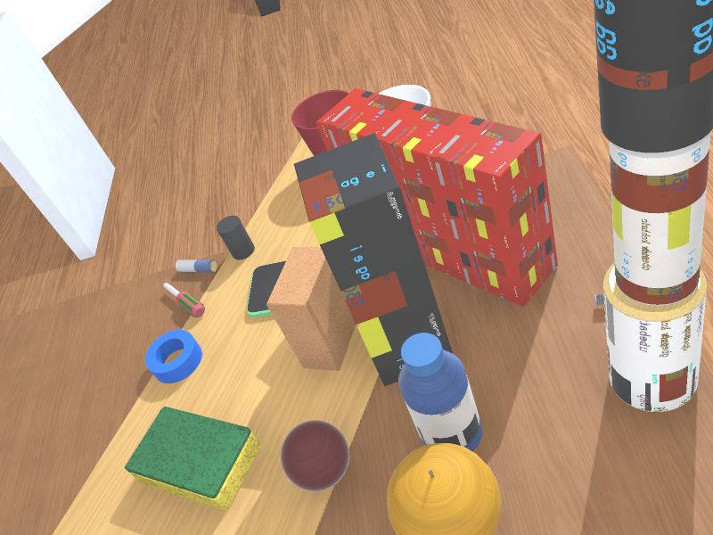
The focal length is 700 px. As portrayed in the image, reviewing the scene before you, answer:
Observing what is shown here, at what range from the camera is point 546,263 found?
654mm

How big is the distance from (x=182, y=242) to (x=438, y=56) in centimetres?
108.7

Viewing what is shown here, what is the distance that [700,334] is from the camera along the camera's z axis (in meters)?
0.492

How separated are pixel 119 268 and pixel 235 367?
1.525 metres

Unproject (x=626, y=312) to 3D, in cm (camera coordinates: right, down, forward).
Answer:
(18.3, 3.1, 47.4)

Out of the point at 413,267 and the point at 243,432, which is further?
the point at 243,432

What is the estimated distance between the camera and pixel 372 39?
2.640 meters

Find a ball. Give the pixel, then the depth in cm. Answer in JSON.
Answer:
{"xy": [315, 456], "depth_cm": 54.5}

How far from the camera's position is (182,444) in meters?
0.618

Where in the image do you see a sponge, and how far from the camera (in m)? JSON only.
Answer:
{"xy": [194, 456], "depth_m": 0.605}

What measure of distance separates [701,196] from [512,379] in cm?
25.0

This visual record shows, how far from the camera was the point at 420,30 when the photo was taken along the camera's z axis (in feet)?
8.470

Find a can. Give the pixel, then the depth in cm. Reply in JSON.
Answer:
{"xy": [653, 347], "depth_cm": 48.4}

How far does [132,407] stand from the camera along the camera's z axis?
70.7 cm

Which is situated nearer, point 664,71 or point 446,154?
point 664,71

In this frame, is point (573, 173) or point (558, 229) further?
point (573, 173)

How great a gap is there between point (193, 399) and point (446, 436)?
27.5 centimetres

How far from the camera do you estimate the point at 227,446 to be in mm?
602

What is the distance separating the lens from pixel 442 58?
2.402 m

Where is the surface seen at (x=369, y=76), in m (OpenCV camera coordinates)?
(0.046, -0.675, 2.461)
